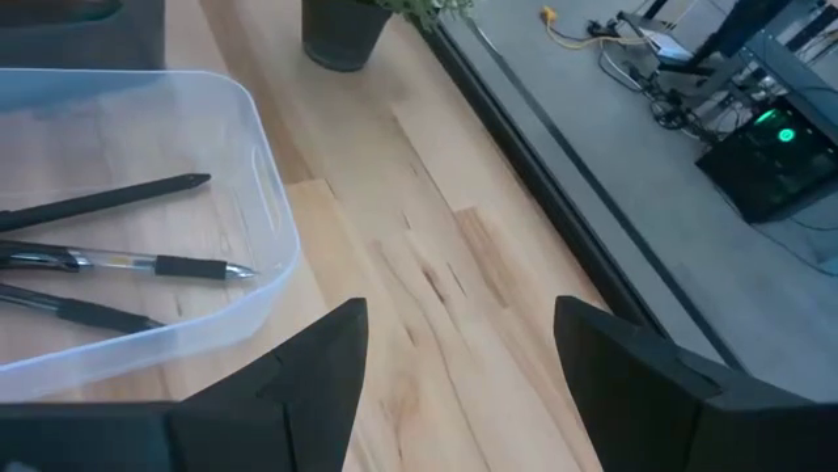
<question>Which way is the pen @ column 21, row 255 from the fingertips, left or right, and how far? Give it in centimetres. Round it. Reply in plain English.</question>
<answer>That's 22 centimeters left.</answer>
<question>Does the TCP fall short of the pen @ column 21, row 255 after 8 centimeters along its heading?</question>
<answer>yes</answer>
